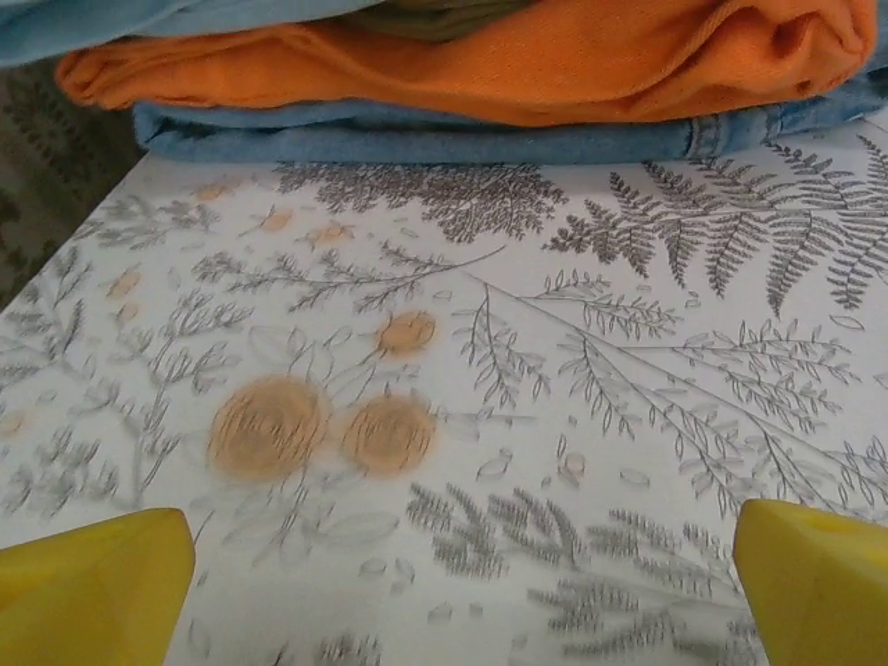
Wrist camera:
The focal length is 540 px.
1. If the end effector travels 0.057 meters straight along where it's pointed, does it stop short of the orange garment at <484, 64>?
(A) No
(B) Yes
B
2. What left-right and up-down translation of the end effector aligns it with the orange garment at <484, 64>, leaving depth alone?
(A) right 0.010 meters and up 0.075 meters
(B) right 0.010 meters and down 0.075 meters
A
